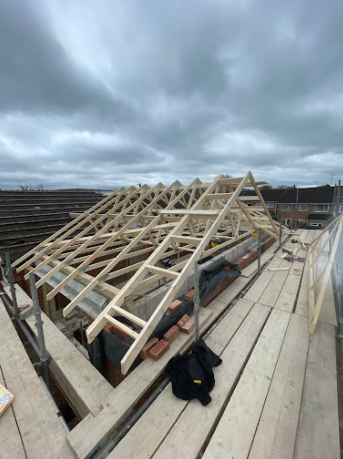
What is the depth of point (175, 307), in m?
3.418
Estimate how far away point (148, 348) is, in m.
2.832
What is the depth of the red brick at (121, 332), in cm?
304.6
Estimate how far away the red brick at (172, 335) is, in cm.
308.8
